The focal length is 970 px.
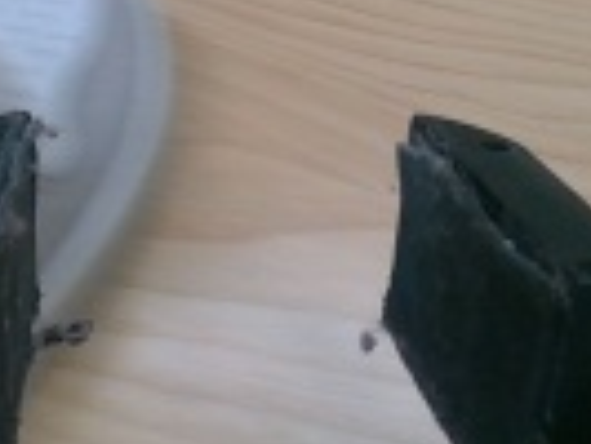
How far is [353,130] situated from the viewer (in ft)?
0.65

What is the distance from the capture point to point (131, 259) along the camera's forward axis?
18.2 centimetres

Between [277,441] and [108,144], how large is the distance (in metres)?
0.06

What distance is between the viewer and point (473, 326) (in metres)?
0.09

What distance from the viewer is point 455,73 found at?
0.21 metres

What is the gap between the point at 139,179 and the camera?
0.18 meters

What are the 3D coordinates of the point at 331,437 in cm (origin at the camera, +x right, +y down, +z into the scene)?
(0.5, 3.5, 16.5)

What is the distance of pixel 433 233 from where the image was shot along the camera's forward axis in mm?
100

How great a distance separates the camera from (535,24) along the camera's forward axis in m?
0.21

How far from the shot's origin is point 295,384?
170mm

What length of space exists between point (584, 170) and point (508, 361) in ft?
0.38

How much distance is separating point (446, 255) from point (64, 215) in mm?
90

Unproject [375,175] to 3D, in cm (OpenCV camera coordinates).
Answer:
(1.5, -0.9, 19.3)

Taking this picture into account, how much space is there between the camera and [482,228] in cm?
8.9

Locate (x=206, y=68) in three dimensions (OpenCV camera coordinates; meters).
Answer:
(-0.020, -0.033, 0.207)

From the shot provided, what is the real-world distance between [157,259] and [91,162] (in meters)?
0.02
